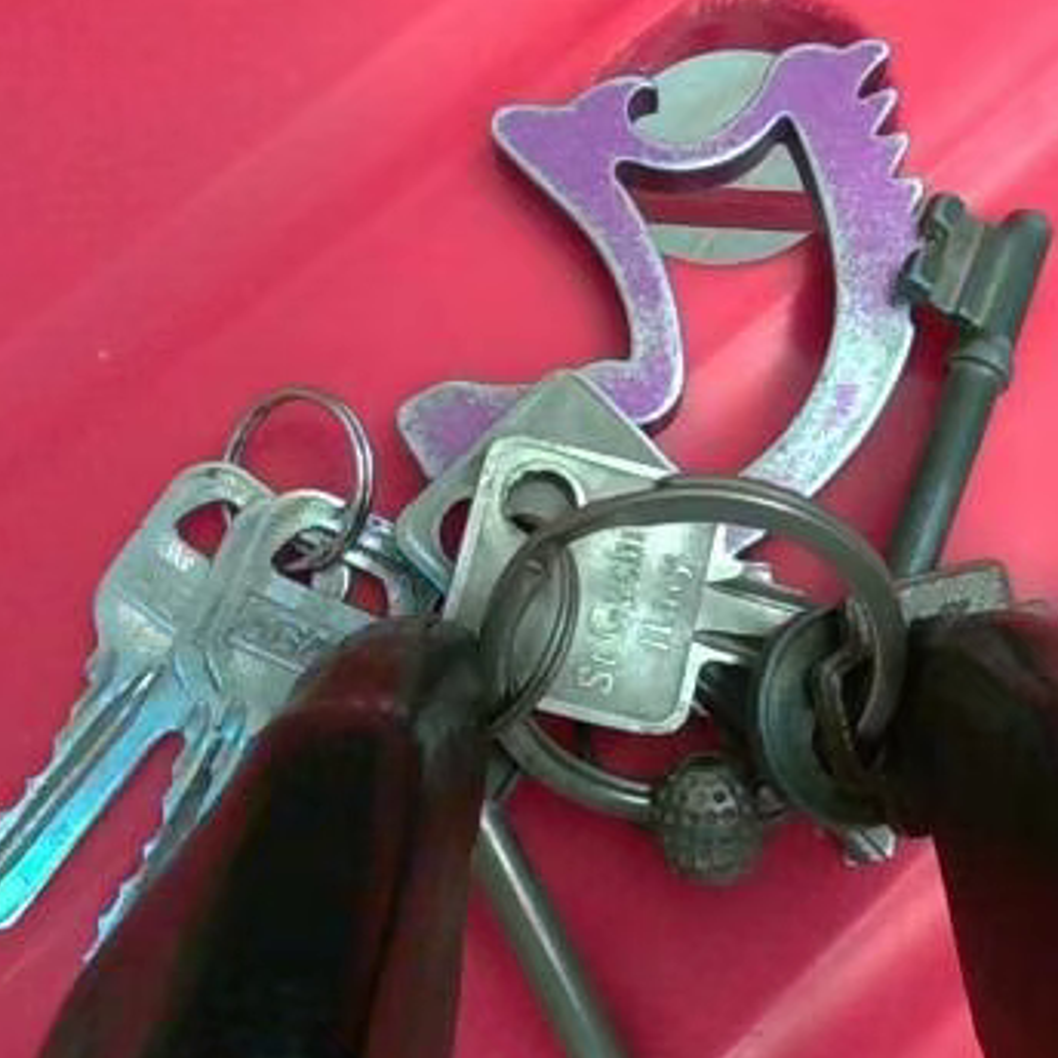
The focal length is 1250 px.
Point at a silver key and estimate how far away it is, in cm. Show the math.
Location: (133, 702)
Edges: (5, 927), (236, 469)
Apparent size = √((236 - 5)² + (927 - 469)²) = 513 px
Actual size ≈ 4.6 cm
Depth = focal length × actual size / apparent size = 1250 × 4.6 / 513 = 11.2 cm
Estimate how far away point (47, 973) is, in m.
0.11
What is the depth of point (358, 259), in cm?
12.3
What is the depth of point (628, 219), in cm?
12.0
